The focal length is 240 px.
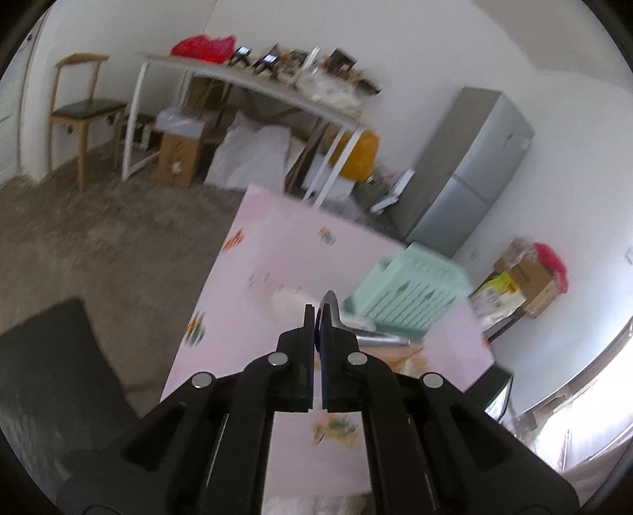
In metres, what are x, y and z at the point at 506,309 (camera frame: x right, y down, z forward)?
(1.056, 0.317, 1.021)

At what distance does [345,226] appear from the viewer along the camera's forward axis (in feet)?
2.00

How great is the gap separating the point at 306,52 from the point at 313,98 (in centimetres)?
125.0

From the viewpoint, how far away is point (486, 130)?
1306 mm

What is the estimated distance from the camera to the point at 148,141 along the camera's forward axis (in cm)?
123.1

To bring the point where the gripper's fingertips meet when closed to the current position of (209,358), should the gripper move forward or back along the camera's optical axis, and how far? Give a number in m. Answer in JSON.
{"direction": "forward", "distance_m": 0.102}

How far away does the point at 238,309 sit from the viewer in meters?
0.29

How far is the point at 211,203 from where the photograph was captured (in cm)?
120.1

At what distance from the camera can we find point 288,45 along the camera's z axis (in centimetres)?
144.7

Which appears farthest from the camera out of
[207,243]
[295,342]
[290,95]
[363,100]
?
[363,100]

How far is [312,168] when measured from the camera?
1.71 m

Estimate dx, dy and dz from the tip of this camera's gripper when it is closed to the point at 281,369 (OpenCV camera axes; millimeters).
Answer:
(-12, 4, -58)

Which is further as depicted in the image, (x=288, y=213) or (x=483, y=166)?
(x=483, y=166)

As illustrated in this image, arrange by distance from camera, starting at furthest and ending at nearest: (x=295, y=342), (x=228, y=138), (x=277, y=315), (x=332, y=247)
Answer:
(x=228, y=138), (x=332, y=247), (x=277, y=315), (x=295, y=342)

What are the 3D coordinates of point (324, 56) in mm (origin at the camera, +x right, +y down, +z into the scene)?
(58, -1609, 1509)

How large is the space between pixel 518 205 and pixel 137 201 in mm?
2573

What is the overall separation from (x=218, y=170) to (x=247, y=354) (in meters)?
1.28

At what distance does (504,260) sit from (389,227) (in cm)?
104.4

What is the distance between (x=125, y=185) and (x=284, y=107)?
1.28 m

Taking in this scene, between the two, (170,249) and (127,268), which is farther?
(170,249)

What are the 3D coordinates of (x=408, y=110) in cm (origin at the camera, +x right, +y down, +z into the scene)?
(80.7, -125.6, 177.0)

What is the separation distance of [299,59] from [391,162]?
1.22 metres

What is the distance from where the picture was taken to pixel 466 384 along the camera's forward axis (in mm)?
357

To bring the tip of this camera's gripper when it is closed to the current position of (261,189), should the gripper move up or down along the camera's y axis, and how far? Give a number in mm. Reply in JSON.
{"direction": "up", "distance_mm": 188}

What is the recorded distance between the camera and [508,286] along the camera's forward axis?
1080 millimetres

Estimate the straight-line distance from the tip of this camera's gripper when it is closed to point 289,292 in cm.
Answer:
23.1

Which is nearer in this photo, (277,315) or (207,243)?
(277,315)
